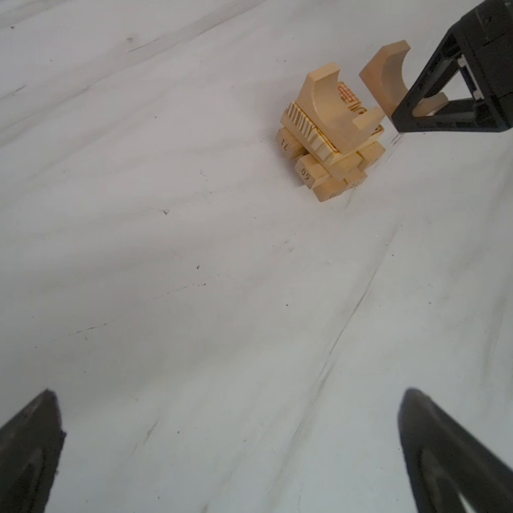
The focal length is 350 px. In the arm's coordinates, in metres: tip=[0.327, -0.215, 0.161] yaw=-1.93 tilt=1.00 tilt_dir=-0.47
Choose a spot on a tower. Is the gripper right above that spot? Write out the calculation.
Tower: pixel (322, 157)
Spot straight below the gripper: (189, 422)
Offset right in the picture ≈ 0.096 m
Offset up in the picture ≈ 0.176 m
Picture right, in the arm's axes = (cos(yaw), sin(yaw)) = (cos(-1.93), sin(-1.93)) = (-0.352, -0.936)
Picture up, in the arm's axes = (-sin(yaw), cos(yaw)) = (0.936, -0.352)
Move = offset right × picture right + offset up × picture up = 0.096 × (-0.352, -0.936) + 0.176 × (0.936, -0.352) = (0.131, -0.152) m
New position = tip + move = (0.327, -0.215) + (0.131, -0.152) = (0.458, -0.367) m
Length of the move = √(0.131² + (-0.152)²) = 0.201 m
Lined up (within 0.02 m)? 0.201 ≥ 0.02, so no
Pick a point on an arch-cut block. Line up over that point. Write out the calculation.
Arch-cut block: pixel (329, 102)
Spot straight below the gripper: (189, 422)
Offset right in the picture ≈ 0.096 m
Offset up in the picture ≈ 0.208 m
Picture right, in the arm's axes = (cos(yaw), sin(yaw)) = (cos(-1.93), sin(-1.93)) = (-0.352, -0.936)
Picture up, in the arm's axes = (-sin(yaw), cos(yaw)) = (0.936, -0.352)
Move = offset right × picture right + offset up × picture up = 0.096 × (-0.352, -0.936) + 0.208 × (0.936, -0.352) = (0.161, -0.163) m
New position = tip + move = (0.327, -0.215) + (0.161, -0.163) = (0.488, -0.378) m
Length of the move = √(0.161² + (-0.163)²) = 0.229 m
Lined up before the move (within 0.02 m)? 0.229 ≥ 0.02, so no
